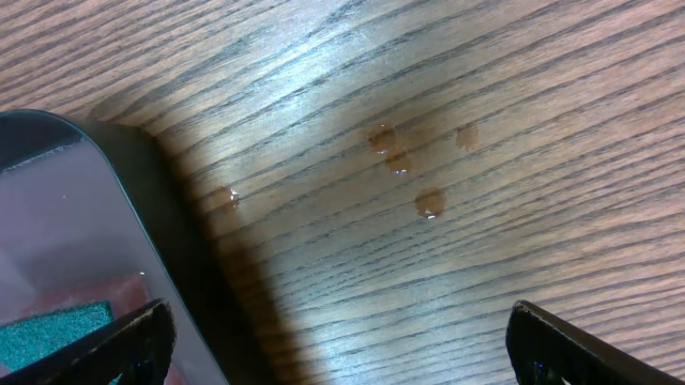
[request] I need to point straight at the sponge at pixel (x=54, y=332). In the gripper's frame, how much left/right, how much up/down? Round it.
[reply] left 0.11 metres, then down 0.03 metres
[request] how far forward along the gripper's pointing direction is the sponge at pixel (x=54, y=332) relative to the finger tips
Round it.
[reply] 0.03 metres
